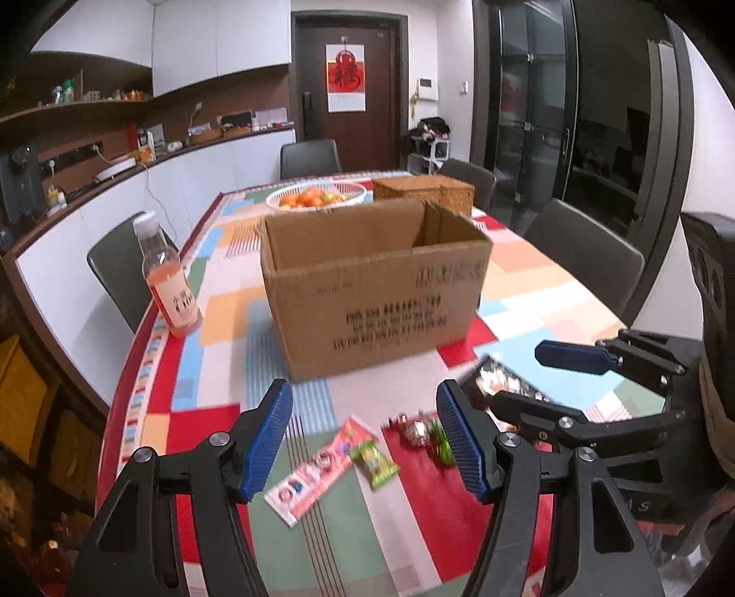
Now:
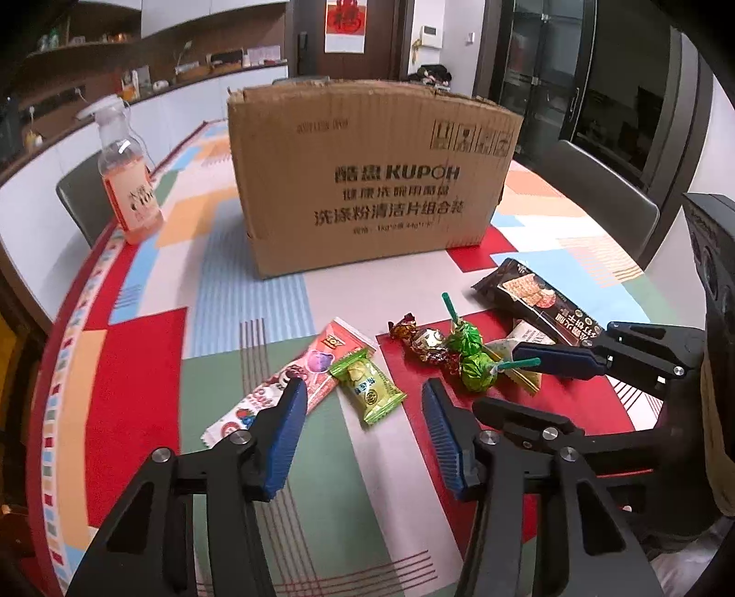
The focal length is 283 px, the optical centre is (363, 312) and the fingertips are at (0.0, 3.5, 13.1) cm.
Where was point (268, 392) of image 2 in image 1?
[309, 468]
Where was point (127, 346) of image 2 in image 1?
[191, 431]
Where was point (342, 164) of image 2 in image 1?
[351, 310]
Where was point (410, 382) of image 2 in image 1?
[403, 459]
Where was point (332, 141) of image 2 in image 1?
[342, 297]
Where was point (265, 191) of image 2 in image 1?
[297, 332]
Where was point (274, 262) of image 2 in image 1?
[305, 373]
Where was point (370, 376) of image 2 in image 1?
[375, 457]
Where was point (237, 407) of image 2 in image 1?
[288, 478]
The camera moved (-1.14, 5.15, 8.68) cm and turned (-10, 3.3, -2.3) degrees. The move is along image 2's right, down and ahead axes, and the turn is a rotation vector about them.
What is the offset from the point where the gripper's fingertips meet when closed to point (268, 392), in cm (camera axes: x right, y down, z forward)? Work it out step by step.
In image 1: (309, 468)
Lens distortion: too large to triangulate
Estimated depth: about 15.8 cm
Right of the camera: about -5.7 cm
Down from the camera: about 4.8 cm
From the fingertips = (right, down, depth) - fingertips = (-5.7, 4.8, 15.8) - (0.0, 3.5, 13.1) = (-5.7, 1.3, 2.7) cm
If I closed now, would that point be between the fingertips? no
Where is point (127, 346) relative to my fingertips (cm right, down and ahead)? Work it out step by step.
In image 1: (191, 431)
Lens distortion: too large to triangulate
Estimated depth: about 17.8 cm
Right of the camera: about -20.3 cm
Down from the camera: about 2.9 cm
From the fingertips = (right, down, depth) - fingertips = (-20.3, 2.9, 17.8) - (0.0, 3.5, 13.1) = (-20.3, -0.6, 4.7) cm
If I closed now, would that point be between the fingertips? no
